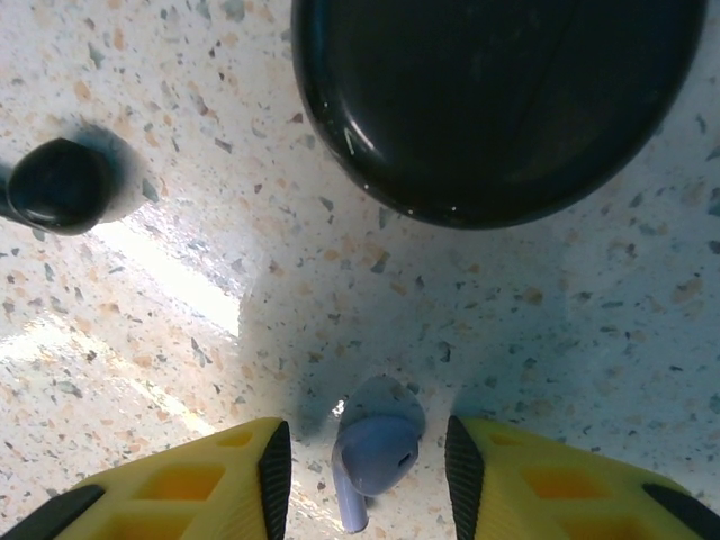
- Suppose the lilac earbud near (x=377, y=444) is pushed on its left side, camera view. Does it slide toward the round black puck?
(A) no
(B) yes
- (B)
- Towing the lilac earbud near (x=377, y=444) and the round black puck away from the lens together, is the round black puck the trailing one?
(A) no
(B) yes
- (B)
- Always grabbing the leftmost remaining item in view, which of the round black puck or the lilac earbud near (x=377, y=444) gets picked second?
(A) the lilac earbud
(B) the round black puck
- (B)
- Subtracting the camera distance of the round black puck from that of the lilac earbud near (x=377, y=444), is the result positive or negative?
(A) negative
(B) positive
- (B)
